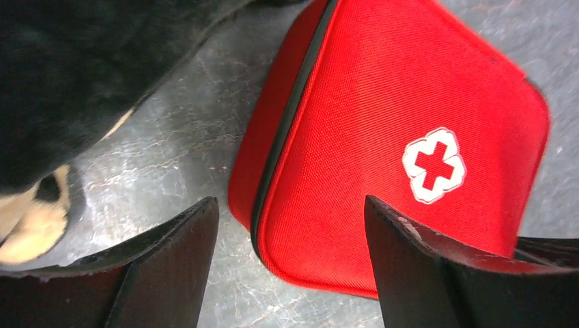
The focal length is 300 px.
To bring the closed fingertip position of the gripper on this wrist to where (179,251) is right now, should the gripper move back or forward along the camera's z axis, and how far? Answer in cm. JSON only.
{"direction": "back", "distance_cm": 5.2}

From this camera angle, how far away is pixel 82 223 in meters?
0.226

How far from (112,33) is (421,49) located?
19.6 centimetres

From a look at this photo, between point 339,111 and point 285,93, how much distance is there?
0.038 m

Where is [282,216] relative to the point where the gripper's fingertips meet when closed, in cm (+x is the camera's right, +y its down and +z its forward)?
(-0.5, 1.4, 3.4)

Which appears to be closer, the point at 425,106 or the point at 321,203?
the point at 321,203

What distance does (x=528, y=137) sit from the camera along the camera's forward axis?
0.869ft

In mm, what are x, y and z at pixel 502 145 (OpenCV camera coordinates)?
(181, -17, 255)

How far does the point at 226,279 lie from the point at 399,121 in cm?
20.7

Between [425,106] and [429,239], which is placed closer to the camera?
[429,239]

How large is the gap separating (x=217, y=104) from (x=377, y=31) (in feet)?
0.461

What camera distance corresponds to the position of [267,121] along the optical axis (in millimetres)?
213

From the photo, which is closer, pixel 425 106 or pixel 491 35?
pixel 425 106

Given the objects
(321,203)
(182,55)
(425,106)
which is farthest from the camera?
(425,106)

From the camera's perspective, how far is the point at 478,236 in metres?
0.255

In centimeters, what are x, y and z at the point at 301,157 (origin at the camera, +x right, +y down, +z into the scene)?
(0.5, -0.5, 18.7)

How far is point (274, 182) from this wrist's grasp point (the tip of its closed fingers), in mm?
35

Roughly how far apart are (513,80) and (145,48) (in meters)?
0.288

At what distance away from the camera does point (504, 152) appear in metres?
0.256

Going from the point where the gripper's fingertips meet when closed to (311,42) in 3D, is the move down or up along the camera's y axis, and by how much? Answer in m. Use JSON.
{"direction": "up", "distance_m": 0.098}

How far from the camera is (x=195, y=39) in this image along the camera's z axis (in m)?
0.169

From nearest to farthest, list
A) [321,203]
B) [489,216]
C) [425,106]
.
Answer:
[321,203] → [425,106] → [489,216]

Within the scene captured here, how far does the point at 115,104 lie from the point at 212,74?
10.2 cm

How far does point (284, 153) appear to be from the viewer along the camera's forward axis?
18.4 centimetres

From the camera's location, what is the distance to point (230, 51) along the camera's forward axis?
25.5 cm

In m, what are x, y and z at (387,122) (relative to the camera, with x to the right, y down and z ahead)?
(0.066, -0.030, 0.210)

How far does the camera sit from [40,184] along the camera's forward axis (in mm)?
185
